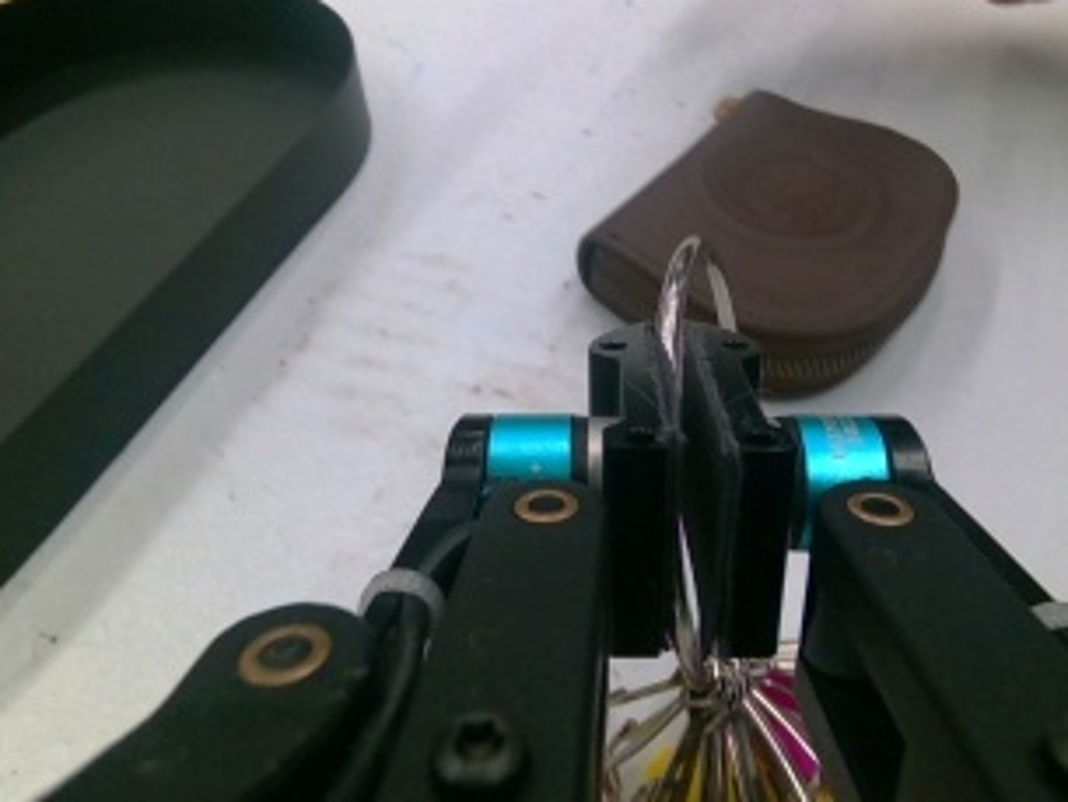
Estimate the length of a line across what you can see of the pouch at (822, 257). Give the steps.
Real size ≈ 8.1 cm
Edge pixels: (664, 174), (912, 304)
Size in pixels = √((912 - 664)² + (304 - 174)²) = 280 px
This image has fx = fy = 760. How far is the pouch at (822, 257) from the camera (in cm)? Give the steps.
Distance from the camera = focal length · real size / size in pixels = 760 · 8.1 / 280 = 22.0 cm
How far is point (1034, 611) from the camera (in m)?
0.06
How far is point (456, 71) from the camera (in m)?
0.32
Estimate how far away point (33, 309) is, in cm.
22.8
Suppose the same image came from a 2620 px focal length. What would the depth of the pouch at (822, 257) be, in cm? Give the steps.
Distance from the camera = focal length · real size / size in pixels = 2620 · 8.1 / 280 = 75.8 cm
